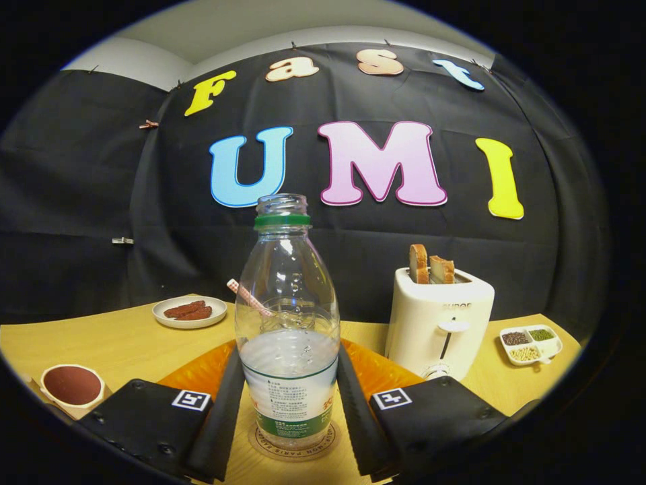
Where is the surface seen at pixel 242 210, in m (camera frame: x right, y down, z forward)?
(-0.247, -0.117, 0.648)

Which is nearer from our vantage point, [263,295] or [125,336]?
[263,295]

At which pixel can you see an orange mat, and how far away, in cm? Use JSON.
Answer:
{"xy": [198, 370], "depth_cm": 8.1}

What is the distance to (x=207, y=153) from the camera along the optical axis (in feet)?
2.30

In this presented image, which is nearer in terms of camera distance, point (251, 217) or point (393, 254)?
point (393, 254)

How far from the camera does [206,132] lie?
0.71m

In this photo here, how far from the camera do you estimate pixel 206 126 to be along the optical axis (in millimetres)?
712

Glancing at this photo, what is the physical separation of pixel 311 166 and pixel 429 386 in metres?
0.61

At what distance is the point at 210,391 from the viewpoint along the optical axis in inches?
2.60

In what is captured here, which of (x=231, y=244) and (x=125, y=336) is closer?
(x=125, y=336)

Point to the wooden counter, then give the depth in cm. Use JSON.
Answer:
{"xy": [124, 343], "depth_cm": 25.6}

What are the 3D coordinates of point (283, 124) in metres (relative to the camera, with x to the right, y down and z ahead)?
(-0.112, -0.438, 0.612)

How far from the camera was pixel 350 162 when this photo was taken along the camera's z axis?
1.824 feet

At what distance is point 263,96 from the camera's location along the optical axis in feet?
2.11

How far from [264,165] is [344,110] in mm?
329

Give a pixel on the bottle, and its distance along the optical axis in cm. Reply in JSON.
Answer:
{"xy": [287, 330], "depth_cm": 9.6}

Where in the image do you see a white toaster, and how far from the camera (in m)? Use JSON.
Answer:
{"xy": [437, 322], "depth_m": 0.195}

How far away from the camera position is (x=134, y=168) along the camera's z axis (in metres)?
0.78

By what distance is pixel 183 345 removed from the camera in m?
0.32

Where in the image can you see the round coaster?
(294, 455)

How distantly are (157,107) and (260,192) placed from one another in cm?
118.2

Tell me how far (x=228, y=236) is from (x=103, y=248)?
2.281ft
